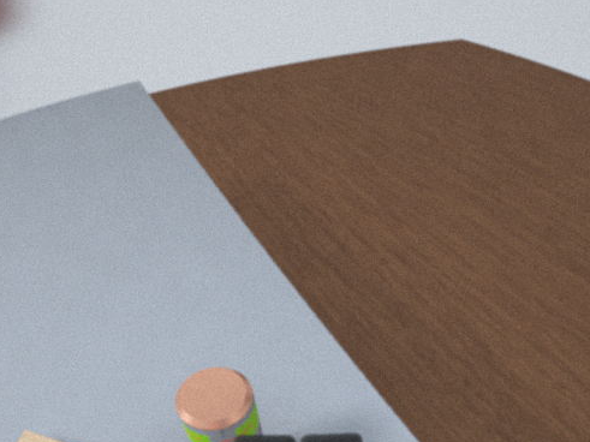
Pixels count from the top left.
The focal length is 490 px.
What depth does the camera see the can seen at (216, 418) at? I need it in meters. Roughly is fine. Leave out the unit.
0.3
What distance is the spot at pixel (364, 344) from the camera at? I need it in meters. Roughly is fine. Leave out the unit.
1.6
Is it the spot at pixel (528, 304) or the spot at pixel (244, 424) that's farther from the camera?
spot at pixel (528, 304)
